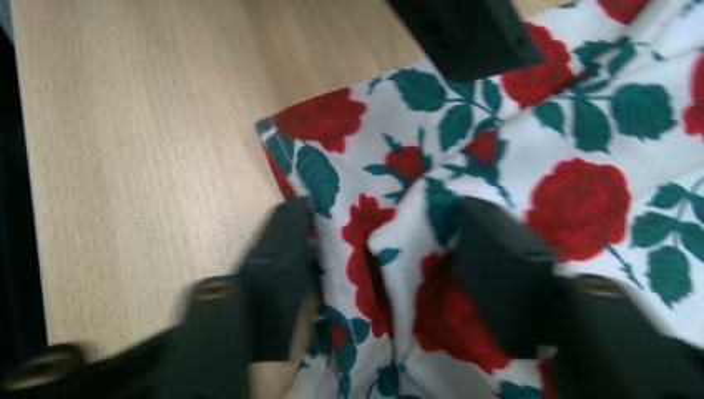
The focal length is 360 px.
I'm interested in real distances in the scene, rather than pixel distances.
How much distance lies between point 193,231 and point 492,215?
8.5 centimetres

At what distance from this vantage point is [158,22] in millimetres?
134

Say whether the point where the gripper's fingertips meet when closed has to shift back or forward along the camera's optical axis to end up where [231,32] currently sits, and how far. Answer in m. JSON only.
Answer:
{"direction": "forward", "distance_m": 0.022}

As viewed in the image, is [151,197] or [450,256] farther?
[151,197]

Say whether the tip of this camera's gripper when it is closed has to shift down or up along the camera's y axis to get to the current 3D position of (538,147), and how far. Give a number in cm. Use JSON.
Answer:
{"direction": "up", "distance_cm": 2.2}

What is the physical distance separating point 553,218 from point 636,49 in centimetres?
7.5

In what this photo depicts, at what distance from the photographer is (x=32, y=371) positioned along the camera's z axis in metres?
0.052

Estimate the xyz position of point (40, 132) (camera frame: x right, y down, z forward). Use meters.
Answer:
(-0.102, -0.022, 0.117)

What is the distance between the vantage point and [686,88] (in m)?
0.107

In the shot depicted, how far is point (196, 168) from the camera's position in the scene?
11.7 centimetres

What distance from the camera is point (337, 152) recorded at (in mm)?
118

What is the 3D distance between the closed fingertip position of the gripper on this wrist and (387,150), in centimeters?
2.4

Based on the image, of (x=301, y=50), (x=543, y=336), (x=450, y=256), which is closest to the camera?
(x=543, y=336)

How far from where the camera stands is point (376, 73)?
132 mm

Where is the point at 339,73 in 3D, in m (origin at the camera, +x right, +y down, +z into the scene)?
(-0.004, -0.045, 0.131)

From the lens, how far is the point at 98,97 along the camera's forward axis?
0.403 ft

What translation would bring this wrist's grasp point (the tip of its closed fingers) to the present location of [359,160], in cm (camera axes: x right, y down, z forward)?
(-0.6, -1.9, 0.6)

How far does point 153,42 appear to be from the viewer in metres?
0.131

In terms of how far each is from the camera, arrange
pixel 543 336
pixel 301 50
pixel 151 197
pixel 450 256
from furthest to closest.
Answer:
1. pixel 301 50
2. pixel 151 197
3. pixel 450 256
4. pixel 543 336

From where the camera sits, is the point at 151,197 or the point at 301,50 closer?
the point at 151,197

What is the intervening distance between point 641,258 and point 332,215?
83mm

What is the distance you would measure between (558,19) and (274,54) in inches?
4.29

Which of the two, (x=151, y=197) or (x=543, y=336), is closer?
(x=543, y=336)

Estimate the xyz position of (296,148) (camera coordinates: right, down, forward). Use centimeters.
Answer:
(-1.6, -1.4, 10.4)

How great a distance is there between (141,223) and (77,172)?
0.093 ft

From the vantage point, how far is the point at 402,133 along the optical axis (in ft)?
0.396

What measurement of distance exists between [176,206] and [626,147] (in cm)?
14.1
